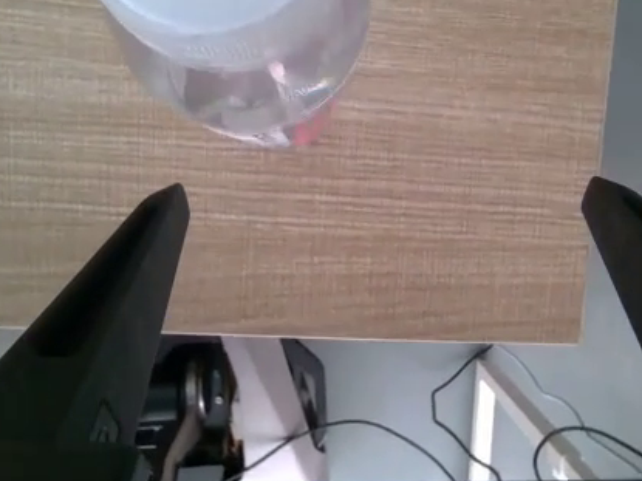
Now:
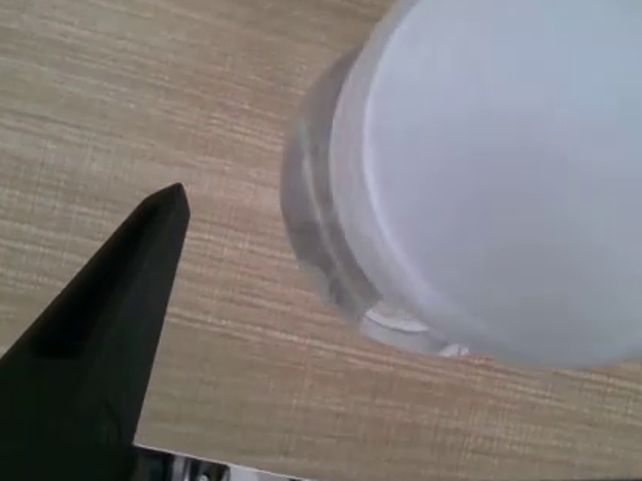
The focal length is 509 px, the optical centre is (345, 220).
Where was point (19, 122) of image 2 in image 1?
out of view
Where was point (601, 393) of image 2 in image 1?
[510, 222]
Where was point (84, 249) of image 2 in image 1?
[26, 169]
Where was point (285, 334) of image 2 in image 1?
[224, 215]
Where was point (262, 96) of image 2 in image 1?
hidden
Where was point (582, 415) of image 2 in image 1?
[496, 243]
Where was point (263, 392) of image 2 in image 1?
[215, 267]
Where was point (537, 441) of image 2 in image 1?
[460, 271]
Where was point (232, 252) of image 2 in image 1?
[163, 150]
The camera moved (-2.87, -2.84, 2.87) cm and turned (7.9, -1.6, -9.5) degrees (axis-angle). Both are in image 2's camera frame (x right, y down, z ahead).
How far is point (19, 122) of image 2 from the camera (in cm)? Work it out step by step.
Same point in image 1: out of view, so can't triangulate
Depth by eye: about 22.5 cm
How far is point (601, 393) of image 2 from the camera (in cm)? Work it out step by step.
Same point in image 1: (510, 222)
Lens distortion: small
With the camera's turn undone = (510, 222) rotated by (-7.9, 1.6, 9.5) degrees = (520, 322)
Parallax in x = 520 - 601 = -81 px
Pixels from centre = 520 - 345 = 175 px
Depth = (focal length * move right - pixels from centre * move ahead) / parallax = (509 * (-2.87) - 175 * 2.87) / (-81) = (-1460.83 - 502.25) / (-81) = -1963.08 / (-81) = 24.2 cm
